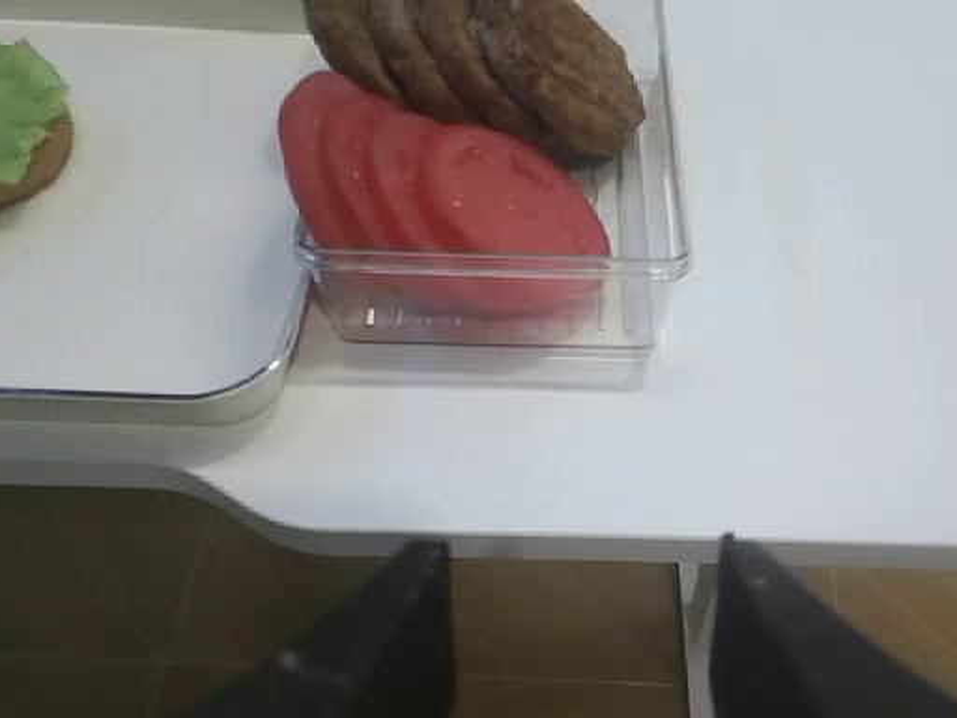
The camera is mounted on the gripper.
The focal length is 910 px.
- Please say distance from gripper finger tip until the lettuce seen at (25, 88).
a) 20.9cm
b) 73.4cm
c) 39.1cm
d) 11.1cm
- c
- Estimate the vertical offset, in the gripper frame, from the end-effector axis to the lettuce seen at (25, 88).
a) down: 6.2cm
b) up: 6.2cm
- b
